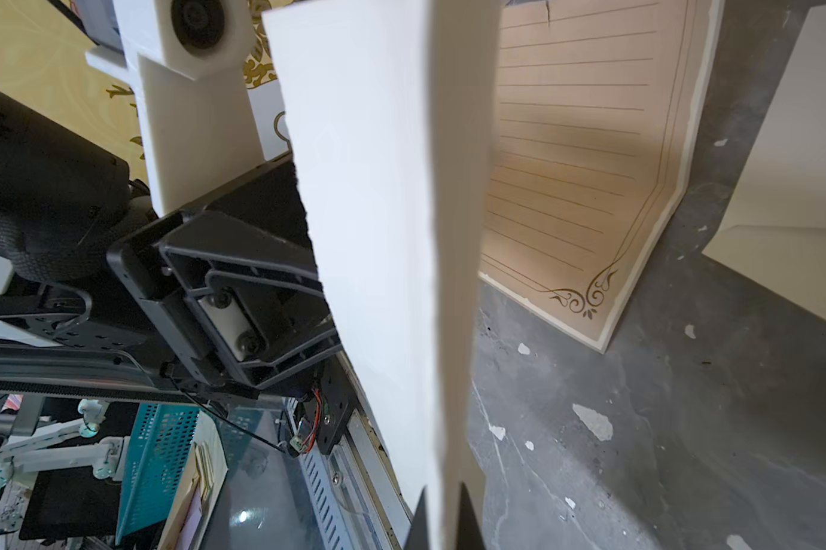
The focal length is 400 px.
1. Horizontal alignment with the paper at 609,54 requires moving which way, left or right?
Right.
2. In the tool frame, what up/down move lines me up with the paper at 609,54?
Up by 9.0 centimeters.
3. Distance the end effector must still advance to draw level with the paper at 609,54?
20.9 centimeters.
